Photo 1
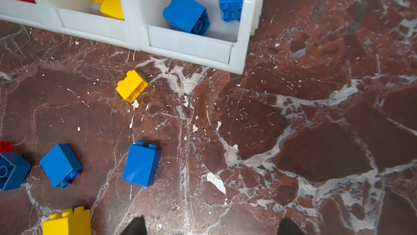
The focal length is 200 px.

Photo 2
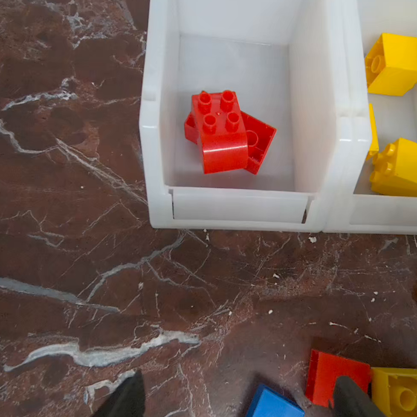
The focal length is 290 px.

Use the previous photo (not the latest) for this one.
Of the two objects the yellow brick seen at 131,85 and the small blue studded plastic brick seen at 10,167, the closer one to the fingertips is the yellow brick.
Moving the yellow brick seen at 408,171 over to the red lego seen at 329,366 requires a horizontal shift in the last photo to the left.
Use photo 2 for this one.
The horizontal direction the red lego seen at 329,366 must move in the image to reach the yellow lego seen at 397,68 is right.
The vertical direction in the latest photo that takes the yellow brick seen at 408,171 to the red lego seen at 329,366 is down.
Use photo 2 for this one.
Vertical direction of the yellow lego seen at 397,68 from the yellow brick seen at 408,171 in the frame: up
